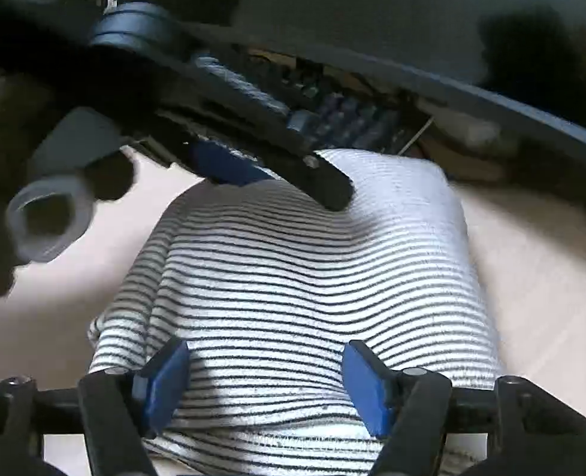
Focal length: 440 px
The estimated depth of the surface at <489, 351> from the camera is 140 millimeters.
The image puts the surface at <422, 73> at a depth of 300 millimeters.
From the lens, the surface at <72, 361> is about 222 millimeters away.
